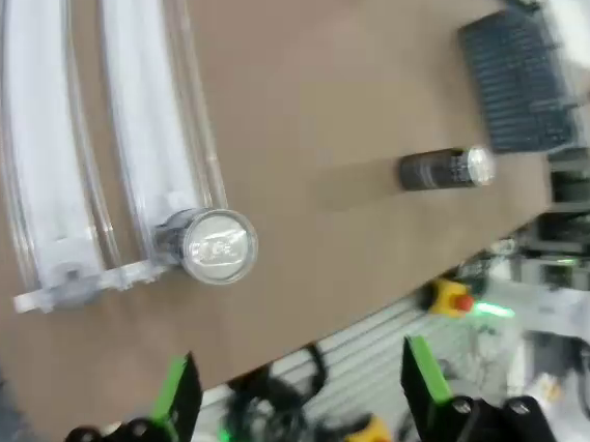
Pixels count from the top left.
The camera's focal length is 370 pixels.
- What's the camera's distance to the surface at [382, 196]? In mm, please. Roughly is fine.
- Looks like 540 millimeters.
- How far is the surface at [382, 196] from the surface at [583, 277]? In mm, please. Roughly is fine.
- The distance is about 2603 millimeters.
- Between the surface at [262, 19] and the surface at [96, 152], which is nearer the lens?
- That would be the surface at [96, 152].
